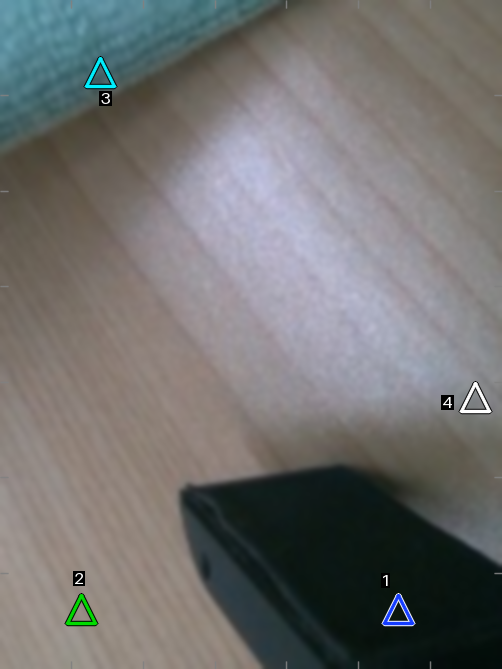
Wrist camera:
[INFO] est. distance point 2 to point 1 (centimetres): 7.3
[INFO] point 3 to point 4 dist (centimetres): 6.8
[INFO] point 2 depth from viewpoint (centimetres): 12.4
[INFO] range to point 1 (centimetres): 6.9
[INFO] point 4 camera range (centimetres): 9.5
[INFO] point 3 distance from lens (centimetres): 8.8
